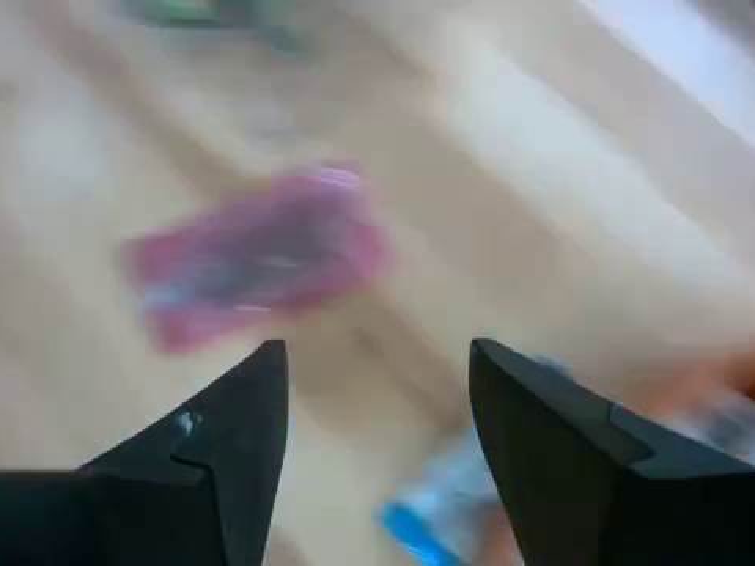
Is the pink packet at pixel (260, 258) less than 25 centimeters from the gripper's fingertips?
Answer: yes
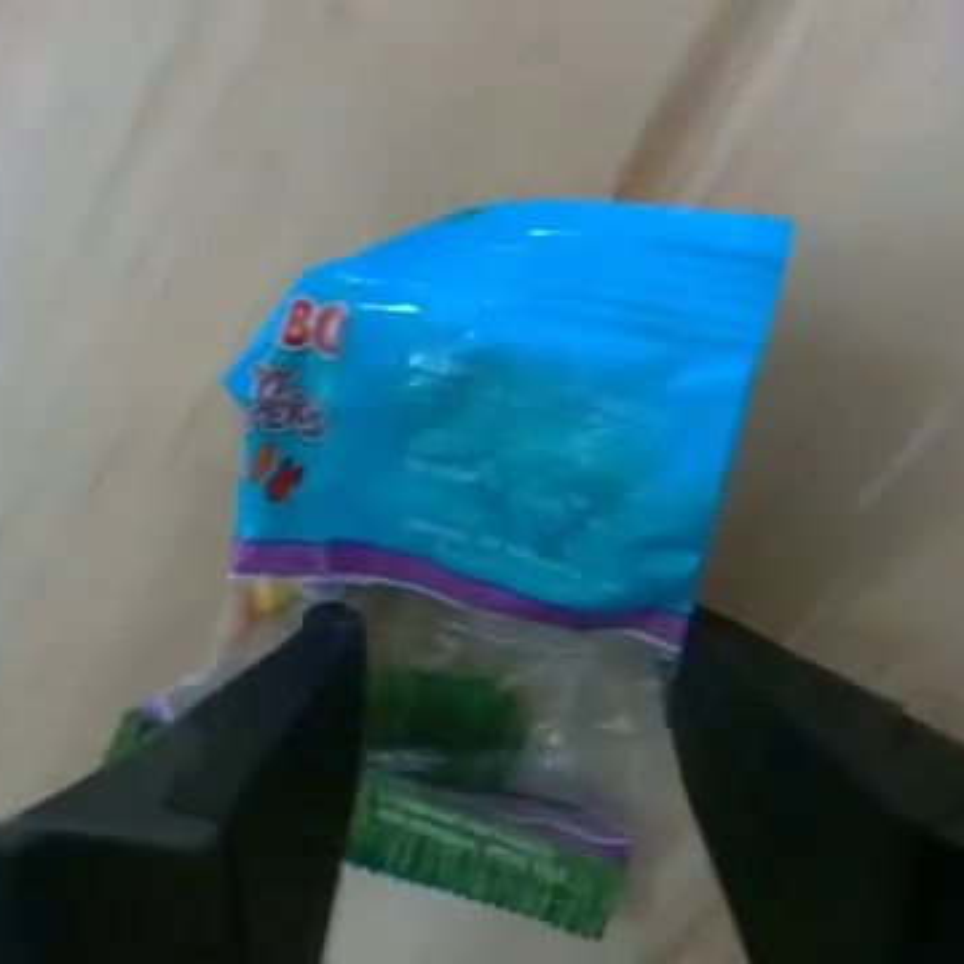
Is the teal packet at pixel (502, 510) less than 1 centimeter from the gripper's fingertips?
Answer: no
